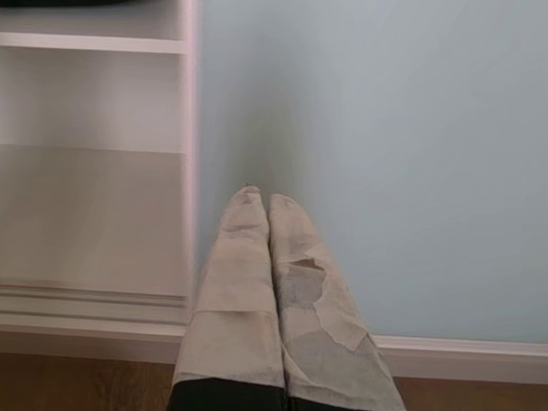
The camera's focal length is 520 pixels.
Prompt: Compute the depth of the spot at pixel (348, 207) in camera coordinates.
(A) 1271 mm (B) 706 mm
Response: (B) 706 mm

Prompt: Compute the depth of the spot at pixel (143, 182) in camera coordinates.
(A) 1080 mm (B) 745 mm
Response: (A) 1080 mm

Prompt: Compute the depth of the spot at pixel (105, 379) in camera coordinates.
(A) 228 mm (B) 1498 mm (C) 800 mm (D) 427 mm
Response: (C) 800 mm

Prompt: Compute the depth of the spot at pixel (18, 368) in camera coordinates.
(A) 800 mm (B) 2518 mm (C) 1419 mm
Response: (A) 800 mm

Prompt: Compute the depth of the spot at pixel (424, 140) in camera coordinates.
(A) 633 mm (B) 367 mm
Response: (A) 633 mm

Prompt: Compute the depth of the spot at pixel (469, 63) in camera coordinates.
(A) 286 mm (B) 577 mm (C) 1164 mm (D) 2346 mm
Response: (B) 577 mm

